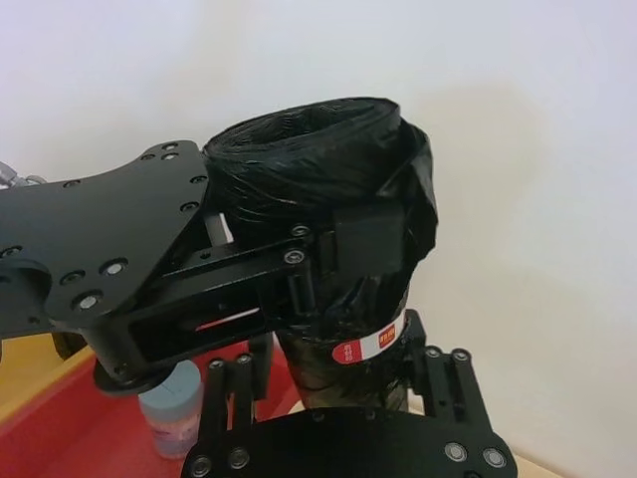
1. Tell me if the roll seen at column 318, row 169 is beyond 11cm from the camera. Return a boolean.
False
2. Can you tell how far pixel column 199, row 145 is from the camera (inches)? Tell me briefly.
Seen from the camera, pixel column 199, row 145 lies at a depth of 12.8in.
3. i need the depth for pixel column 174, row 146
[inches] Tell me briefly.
The z-distance from the camera to pixel column 174, row 146 is 5.6in.
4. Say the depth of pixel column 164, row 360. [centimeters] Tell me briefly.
Along the camera's viewing axis, pixel column 164, row 360 is 8.4cm out.
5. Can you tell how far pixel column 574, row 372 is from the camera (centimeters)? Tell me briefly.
Pixel column 574, row 372 sits 25.2cm from the camera.
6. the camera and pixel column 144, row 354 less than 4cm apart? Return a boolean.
False
